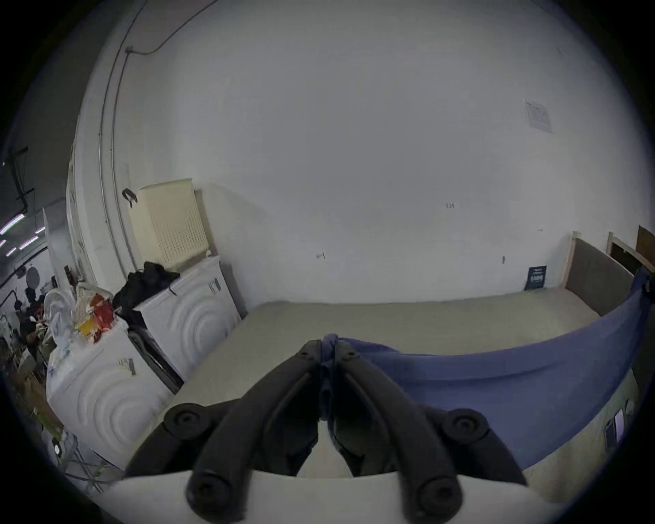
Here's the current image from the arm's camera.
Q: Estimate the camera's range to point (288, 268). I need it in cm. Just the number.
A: 106.2
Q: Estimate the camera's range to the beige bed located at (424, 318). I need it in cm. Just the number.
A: 78.1
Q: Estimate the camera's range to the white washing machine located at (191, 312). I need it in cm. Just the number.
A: 78.6
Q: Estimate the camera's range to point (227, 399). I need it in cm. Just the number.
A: 51.8
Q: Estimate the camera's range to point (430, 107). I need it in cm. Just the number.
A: 58.2
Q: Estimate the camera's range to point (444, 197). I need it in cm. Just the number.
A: 72.5
